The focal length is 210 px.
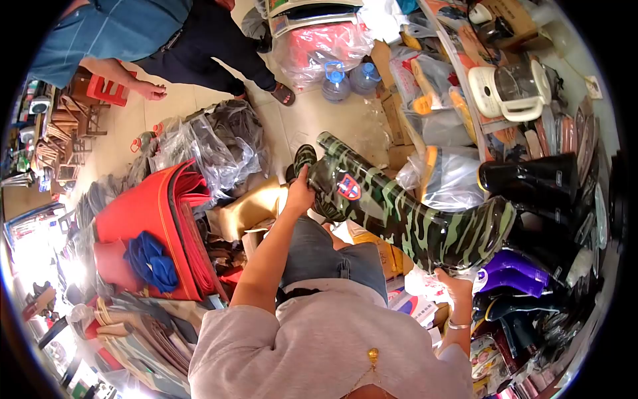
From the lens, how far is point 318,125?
3.941ft

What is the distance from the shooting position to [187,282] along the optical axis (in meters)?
0.521

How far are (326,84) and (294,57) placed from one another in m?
0.258

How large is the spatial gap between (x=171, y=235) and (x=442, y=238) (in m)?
0.706

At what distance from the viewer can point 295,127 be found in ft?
3.957

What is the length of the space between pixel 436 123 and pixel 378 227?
1.766 feet

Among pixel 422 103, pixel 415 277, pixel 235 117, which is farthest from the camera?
pixel 235 117

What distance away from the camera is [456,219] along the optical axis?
273 mm

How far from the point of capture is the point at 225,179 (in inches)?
34.06

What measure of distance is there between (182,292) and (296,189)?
505 mm

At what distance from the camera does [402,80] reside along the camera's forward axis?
2.209ft

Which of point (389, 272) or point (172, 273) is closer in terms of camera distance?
point (172, 273)

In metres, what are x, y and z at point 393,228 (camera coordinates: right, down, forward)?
(0.170, 0.058, 0.407)

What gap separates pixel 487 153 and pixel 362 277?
1.782 ft

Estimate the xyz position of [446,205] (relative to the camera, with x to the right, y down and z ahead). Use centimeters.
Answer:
(50.9, 1.4, 65.9)

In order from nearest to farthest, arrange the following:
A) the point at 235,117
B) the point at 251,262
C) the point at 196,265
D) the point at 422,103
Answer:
the point at 251,262
the point at 196,265
the point at 422,103
the point at 235,117

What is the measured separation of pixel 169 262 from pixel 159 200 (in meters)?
0.198

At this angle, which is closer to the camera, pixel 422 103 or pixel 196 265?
pixel 196 265

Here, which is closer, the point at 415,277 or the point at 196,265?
the point at 415,277

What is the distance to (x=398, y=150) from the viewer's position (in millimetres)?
1000

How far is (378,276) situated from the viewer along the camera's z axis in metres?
0.568

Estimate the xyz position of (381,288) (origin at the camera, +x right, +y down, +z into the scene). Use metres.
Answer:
(0.193, 0.247, 0.521)

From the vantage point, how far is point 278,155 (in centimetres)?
123.8
